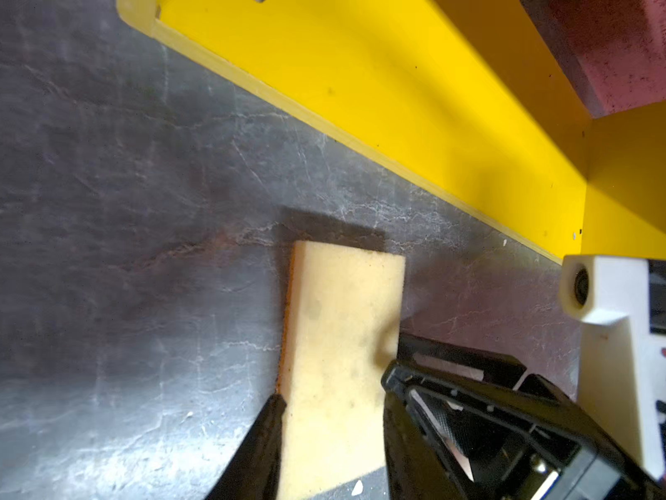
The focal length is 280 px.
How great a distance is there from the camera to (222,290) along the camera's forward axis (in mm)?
132

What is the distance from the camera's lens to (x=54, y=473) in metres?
0.101

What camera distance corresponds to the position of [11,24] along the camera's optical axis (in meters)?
0.093

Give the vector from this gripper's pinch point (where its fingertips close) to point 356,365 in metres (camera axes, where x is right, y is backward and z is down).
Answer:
(0.014, -0.057, 0.007)

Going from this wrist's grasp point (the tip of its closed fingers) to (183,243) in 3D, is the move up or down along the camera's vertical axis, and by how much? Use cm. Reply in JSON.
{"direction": "up", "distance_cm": 5.3}

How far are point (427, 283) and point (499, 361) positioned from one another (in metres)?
0.066

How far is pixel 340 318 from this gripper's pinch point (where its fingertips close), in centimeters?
5.4

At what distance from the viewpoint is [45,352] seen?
0.325 feet

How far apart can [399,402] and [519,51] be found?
323mm

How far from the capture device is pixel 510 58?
25.6cm

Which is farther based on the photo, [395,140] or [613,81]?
[613,81]

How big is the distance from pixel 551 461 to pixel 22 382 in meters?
0.196

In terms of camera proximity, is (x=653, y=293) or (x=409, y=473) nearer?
(x=409, y=473)

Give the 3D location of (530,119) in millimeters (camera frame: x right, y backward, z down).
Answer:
(198, -282, -123)

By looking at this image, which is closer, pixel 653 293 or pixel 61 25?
pixel 61 25

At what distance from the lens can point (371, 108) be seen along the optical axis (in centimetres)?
16.5

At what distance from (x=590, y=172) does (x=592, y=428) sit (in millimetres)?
384

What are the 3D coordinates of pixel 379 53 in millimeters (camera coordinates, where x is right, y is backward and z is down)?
(28, -167, -110)

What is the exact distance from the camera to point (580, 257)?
144mm

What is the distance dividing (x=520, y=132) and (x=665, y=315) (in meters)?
0.205

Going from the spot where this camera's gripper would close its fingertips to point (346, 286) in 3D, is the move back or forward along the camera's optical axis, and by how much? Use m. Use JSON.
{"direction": "forward", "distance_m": 0.053}

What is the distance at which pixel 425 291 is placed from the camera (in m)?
0.216

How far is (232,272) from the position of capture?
5.31 inches

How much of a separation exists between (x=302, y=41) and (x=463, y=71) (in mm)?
142

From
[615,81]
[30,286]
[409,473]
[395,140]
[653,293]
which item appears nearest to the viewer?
[409,473]

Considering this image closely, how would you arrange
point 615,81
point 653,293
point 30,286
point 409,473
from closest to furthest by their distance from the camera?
point 409,473 → point 30,286 → point 653,293 → point 615,81

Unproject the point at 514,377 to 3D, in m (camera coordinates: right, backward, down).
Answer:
(0.112, -0.175, 0.074)
